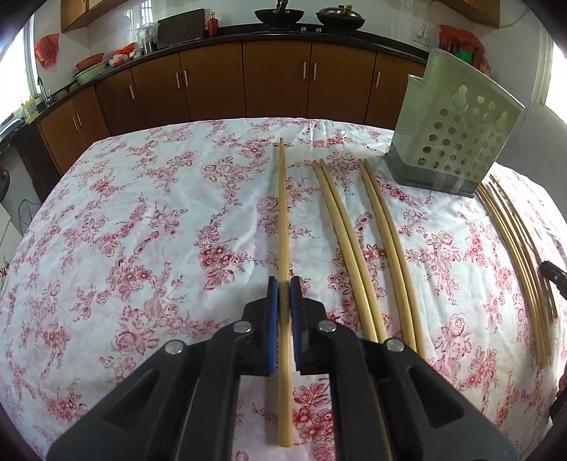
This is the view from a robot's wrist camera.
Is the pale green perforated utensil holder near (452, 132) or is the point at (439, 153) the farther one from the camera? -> The point at (439, 153)
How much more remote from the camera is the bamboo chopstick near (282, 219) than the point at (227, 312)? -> Approx. 43mm
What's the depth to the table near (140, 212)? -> Approx. 169mm
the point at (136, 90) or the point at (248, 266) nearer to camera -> The point at (248, 266)
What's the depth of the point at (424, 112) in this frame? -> Approx. 142mm
